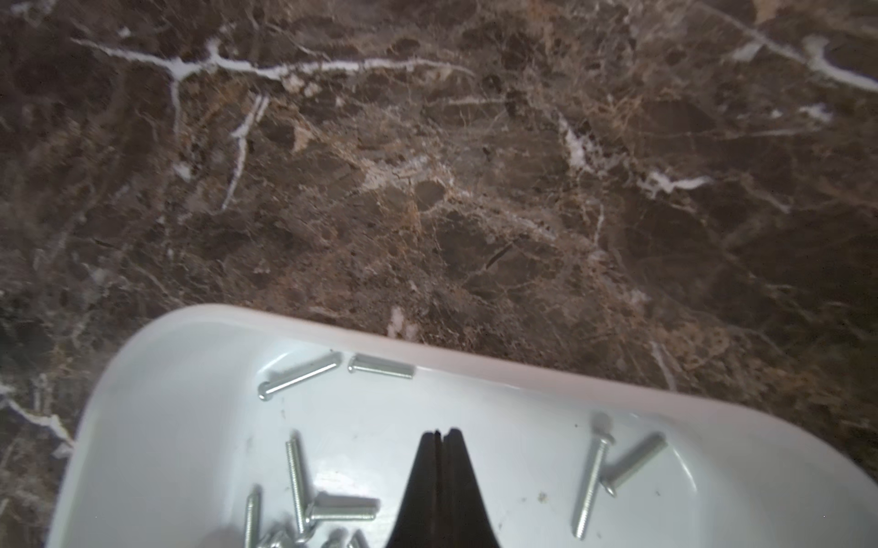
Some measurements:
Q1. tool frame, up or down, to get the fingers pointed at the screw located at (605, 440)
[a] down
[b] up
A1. a

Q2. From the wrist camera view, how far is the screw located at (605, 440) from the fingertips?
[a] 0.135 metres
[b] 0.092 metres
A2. b

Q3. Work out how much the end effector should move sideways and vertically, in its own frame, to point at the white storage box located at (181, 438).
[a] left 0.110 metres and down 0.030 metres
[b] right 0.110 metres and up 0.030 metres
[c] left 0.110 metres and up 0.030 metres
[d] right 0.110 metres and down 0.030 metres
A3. a

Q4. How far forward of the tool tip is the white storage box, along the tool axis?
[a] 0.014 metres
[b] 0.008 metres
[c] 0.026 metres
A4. c

